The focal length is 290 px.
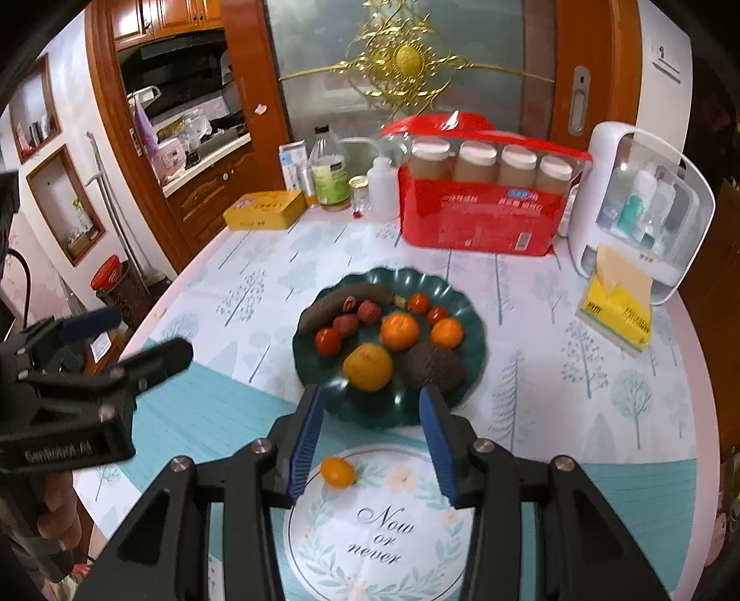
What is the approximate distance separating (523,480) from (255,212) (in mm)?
647

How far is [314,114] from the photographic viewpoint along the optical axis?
1.745 feet

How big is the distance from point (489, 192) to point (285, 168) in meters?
0.487

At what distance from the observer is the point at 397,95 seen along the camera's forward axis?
45.6cm

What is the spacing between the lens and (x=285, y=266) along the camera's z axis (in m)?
0.493

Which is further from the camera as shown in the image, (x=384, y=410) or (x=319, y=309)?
(x=319, y=309)

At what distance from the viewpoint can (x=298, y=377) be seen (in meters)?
0.349

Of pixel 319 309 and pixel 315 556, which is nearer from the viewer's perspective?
pixel 315 556

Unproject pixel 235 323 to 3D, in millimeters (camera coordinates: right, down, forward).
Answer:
(-217, 9, 417)

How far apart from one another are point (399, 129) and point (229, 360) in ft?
1.357

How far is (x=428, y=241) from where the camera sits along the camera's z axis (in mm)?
472

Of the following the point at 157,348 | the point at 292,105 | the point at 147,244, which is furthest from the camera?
the point at 147,244

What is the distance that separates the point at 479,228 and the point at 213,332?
467mm

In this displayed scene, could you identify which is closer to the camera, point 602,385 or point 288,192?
point 602,385

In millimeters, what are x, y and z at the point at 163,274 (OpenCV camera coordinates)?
(-1161, -244, 1256)

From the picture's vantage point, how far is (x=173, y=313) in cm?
45.1

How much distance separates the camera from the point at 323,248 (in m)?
0.516

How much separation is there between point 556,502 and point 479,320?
31.1cm

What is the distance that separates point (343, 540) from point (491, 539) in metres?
0.256

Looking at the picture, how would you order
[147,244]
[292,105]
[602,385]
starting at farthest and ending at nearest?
[147,244], [292,105], [602,385]

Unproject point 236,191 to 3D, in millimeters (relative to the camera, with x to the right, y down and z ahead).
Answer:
(-819, -766, 1450)

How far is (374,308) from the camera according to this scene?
14.46 inches

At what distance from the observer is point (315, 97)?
19.52 inches
